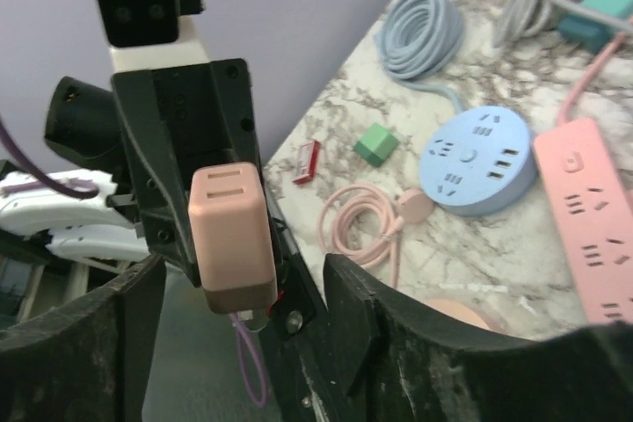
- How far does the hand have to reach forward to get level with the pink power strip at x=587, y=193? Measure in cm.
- Approximately 10.8 cm.
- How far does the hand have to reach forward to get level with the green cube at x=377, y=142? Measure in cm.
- Approximately 29.7 cm.
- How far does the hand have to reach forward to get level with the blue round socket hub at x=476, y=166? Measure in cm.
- Approximately 18.2 cm.
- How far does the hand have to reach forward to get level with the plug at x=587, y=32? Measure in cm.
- Approximately 24.6 cm.
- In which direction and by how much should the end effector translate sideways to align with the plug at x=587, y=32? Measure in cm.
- Right: 29.3 cm.
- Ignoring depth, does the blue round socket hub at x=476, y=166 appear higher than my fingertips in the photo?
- Yes.
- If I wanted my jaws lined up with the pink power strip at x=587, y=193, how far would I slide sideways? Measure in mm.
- Right: 252 mm.
